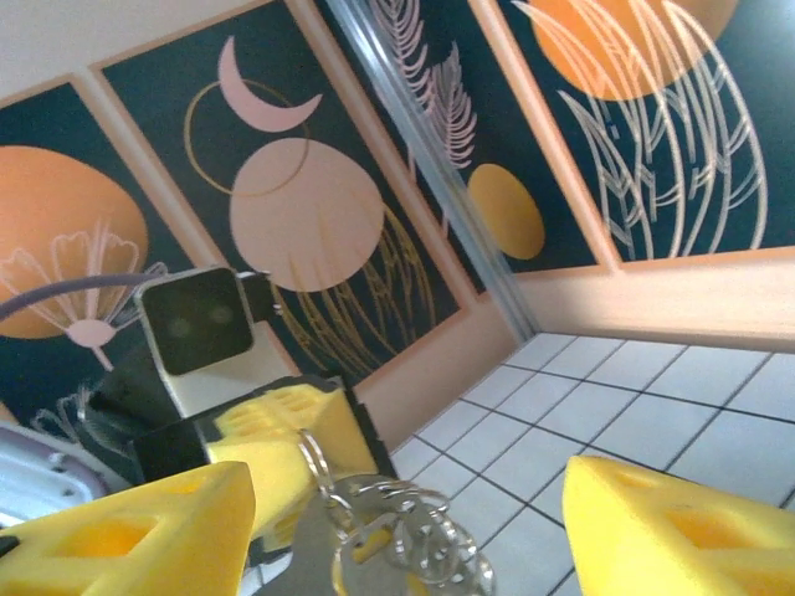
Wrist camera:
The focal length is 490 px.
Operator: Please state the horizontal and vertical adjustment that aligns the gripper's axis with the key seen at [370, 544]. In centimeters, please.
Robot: 1.0 centimeters left and 5.3 centimeters down
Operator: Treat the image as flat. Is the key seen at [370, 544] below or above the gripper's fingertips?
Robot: Below
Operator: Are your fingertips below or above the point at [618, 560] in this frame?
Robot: Above
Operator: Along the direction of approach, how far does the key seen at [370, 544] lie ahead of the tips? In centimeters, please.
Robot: Approximately 2.7 centimeters
